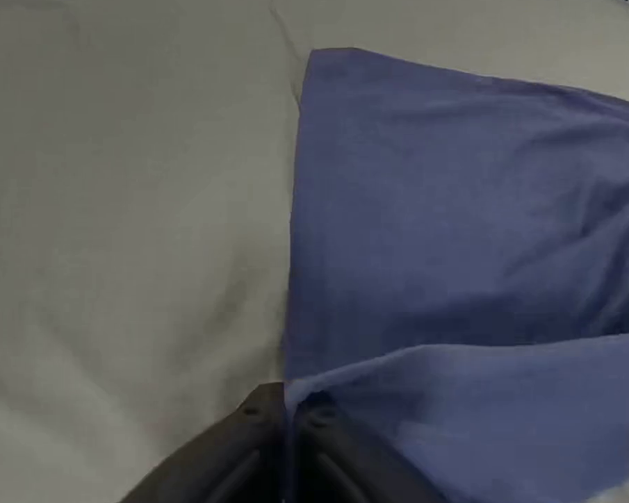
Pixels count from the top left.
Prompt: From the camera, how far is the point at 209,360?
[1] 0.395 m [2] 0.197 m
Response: 2

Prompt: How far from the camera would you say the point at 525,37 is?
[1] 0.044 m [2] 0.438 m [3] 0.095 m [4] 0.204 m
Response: 2

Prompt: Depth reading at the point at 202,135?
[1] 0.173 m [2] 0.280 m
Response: 2

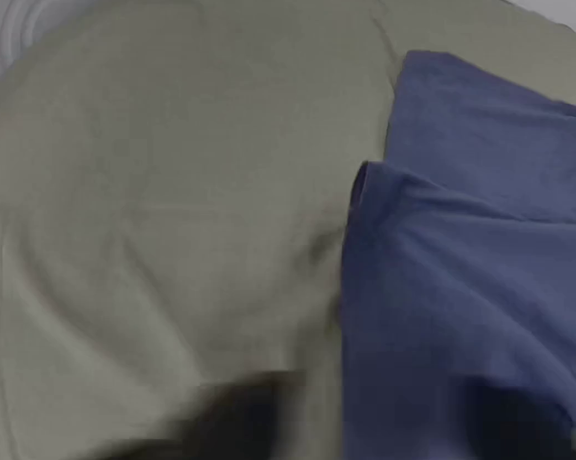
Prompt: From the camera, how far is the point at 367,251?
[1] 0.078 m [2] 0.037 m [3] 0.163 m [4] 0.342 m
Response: 3

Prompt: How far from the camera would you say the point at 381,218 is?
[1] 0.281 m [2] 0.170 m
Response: 2

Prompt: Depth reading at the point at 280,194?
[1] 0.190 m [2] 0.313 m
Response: 1

